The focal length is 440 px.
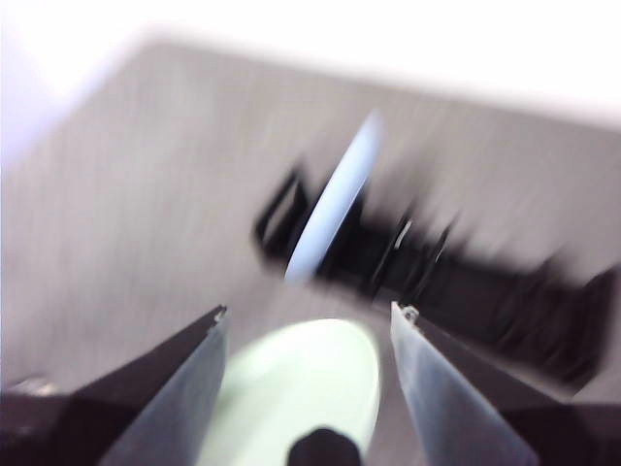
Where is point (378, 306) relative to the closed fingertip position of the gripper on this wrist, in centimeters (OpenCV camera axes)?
(7.4, 6.3, 41.8)

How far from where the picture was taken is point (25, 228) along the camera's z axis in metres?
0.70

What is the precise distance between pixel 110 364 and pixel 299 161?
387 millimetres

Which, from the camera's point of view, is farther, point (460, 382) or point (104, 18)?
point (104, 18)

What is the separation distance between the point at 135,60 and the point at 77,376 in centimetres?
64.1

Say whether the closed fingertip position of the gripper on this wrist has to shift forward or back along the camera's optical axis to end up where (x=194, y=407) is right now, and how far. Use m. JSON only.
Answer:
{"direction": "back", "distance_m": 0.022}

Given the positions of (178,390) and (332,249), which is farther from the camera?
(332,249)

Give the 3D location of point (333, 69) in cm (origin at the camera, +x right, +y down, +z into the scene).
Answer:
(2.7, -29.4, 79.6)

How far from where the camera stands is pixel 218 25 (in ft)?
2.97

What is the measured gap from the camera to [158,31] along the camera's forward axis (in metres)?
0.95

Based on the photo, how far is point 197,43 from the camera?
35.43 inches

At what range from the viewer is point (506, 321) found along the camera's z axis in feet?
1.61

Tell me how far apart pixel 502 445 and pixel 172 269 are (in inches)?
23.23

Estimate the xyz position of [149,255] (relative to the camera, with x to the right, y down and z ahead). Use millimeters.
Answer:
(-243, 35, 634)

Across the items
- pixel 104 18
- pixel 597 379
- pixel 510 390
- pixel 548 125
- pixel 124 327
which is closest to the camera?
pixel 510 390

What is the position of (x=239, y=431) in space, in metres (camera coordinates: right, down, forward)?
(-0.056, 0.141, 0.309)

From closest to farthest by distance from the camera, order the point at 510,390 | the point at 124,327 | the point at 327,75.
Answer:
the point at 510,390, the point at 124,327, the point at 327,75

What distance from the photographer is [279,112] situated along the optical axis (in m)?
0.76

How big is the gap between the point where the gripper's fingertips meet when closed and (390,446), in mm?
389

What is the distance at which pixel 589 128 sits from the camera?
635mm

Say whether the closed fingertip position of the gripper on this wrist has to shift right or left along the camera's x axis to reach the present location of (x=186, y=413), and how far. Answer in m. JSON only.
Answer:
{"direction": "left", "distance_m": 0.030}

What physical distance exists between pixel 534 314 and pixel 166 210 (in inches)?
20.68

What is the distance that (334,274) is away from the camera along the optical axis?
21.80 inches

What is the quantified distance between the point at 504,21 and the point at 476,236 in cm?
32.5

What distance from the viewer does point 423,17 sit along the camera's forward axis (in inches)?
27.45

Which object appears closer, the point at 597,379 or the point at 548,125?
the point at 597,379

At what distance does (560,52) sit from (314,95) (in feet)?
1.25
